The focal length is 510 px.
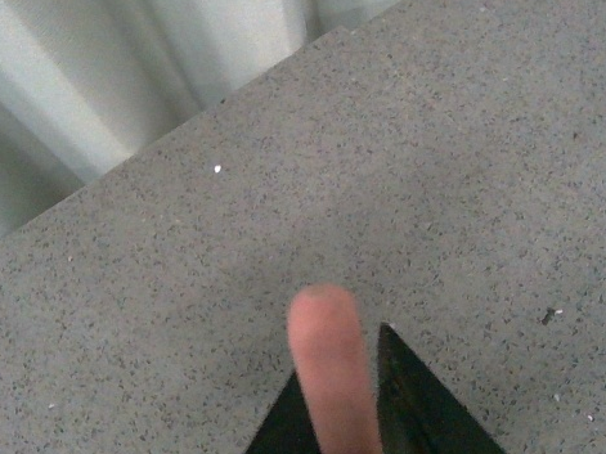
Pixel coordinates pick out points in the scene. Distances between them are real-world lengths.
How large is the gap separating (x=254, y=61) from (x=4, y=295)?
22.1cm

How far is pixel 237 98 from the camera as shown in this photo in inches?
13.66

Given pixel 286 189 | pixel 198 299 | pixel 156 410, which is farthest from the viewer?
pixel 286 189

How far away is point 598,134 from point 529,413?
165 mm

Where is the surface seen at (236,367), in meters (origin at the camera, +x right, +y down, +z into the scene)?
(-0.035, 0.073, 0.268)

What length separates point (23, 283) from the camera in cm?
30.7

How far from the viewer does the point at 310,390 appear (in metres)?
0.07

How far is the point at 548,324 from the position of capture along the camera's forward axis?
25.3cm

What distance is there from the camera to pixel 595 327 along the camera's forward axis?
0.818ft

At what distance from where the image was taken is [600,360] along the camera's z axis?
24.3 centimetres

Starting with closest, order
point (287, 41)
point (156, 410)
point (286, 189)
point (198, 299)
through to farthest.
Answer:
point (156, 410) < point (198, 299) < point (286, 189) < point (287, 41)

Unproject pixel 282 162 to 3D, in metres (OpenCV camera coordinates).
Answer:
(-0.013, -0.040, 0.319)

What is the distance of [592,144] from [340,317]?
0.946 ft

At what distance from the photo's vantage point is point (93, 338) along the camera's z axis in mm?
286

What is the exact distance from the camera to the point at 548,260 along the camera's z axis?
267mm

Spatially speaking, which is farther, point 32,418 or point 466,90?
point 466,90

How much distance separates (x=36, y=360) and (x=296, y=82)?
0.23 meters

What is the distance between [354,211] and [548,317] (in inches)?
4.53

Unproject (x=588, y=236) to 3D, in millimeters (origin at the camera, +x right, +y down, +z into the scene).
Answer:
(151, 5, 269)

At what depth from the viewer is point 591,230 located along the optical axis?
27.1 centimetres

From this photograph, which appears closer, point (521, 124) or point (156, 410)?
point (156, 410)

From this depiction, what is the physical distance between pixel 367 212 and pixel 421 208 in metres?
0.03

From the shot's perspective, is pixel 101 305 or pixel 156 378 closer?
pixel 156 378
